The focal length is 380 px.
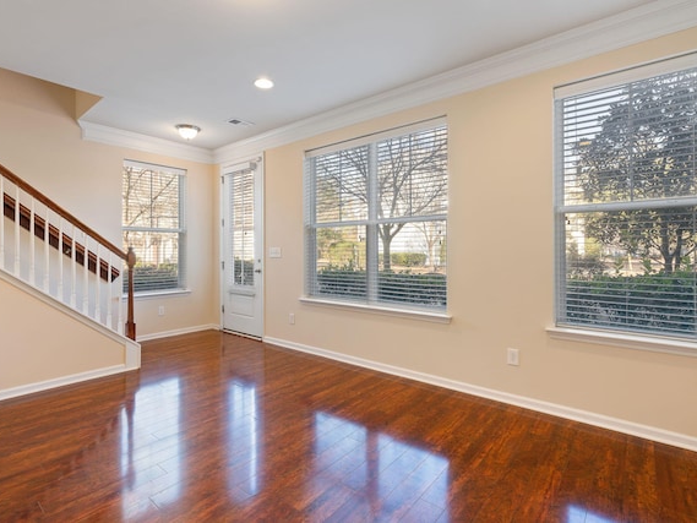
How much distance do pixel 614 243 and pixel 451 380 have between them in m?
1.59

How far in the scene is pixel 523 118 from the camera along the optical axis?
9.53 ft

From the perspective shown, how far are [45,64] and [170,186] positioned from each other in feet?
7.54

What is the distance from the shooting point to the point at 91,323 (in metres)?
3.38

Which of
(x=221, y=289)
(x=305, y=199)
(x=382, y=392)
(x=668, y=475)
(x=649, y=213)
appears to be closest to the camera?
(x=668, y=475)

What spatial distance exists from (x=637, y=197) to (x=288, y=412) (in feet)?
8.98

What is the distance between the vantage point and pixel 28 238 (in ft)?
12.4

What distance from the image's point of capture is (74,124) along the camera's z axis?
164 inches

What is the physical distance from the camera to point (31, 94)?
12.7ft

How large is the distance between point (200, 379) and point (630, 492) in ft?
10.2

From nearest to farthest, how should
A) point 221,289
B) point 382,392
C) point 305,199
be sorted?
1. point 382,392
2. point 305,199
3. point 221,289

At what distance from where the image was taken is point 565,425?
261 centimetres

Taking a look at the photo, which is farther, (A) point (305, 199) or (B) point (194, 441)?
(A) point (305, 199)

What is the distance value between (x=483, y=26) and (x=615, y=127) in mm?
1105

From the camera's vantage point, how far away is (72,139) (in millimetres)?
4160

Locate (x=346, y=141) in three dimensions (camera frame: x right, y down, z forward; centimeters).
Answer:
(-3, -125, 401)

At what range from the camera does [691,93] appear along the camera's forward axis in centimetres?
239

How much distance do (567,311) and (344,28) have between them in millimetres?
2490

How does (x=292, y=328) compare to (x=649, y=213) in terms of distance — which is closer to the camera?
(x=649, y=213)

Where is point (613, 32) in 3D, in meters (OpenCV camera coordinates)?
(1.70, -1.47, 2.54)

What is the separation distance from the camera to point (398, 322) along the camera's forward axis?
3.62 m

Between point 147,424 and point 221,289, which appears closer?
point 147,424

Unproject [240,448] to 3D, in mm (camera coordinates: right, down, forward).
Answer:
(-632, 1095, 2217)
